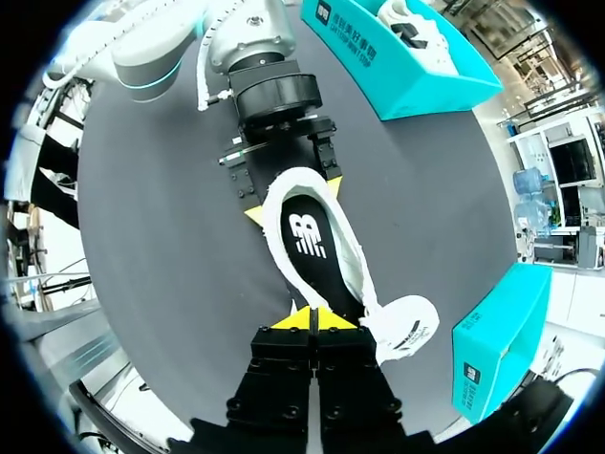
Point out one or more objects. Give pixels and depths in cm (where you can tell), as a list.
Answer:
- black insole [307,232]: 23.0 cm
- tongue [409,326]
- shoe [352,275]

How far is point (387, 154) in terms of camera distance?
28.3 centimetres

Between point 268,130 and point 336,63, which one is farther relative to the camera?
point 336,63

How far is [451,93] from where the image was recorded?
0.203 metres

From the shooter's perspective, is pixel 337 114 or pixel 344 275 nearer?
pixel 344 275

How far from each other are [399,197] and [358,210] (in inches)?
2.92

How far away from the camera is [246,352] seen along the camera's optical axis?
0.848 feet

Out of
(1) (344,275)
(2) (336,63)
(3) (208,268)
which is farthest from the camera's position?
(2) (336,63)

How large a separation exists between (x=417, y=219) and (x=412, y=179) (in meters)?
0.066

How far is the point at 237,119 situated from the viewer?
0.269 metres

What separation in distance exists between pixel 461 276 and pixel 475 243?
7.8 cm

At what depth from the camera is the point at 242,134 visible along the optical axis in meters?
0.194

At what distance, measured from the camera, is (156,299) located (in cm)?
25.1

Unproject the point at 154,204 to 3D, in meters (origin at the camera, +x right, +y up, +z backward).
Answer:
(-0.238, 0.038, -0.256)

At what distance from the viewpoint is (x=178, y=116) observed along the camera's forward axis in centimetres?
26.2

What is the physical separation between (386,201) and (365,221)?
47 millimetres

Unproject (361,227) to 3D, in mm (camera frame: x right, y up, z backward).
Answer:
(84, 0, -276)

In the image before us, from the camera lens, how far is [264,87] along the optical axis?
0.119 metres
